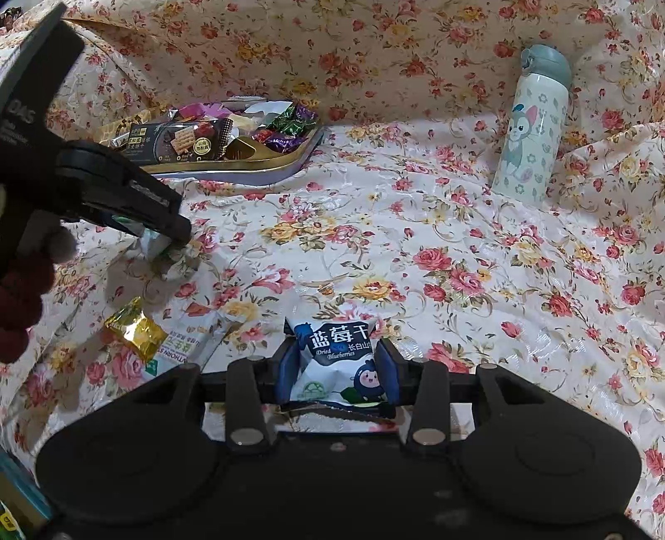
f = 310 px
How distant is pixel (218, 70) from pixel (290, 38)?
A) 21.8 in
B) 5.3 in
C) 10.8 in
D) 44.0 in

B

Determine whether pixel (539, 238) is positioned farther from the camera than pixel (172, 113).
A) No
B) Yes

A

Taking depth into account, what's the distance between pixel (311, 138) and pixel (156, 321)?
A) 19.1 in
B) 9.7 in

B

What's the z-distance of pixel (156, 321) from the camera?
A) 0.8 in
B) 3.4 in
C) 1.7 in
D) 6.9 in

D

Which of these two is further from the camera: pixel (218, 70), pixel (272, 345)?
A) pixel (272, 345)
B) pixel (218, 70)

B

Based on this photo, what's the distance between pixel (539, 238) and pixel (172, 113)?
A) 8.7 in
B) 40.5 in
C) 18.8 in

C

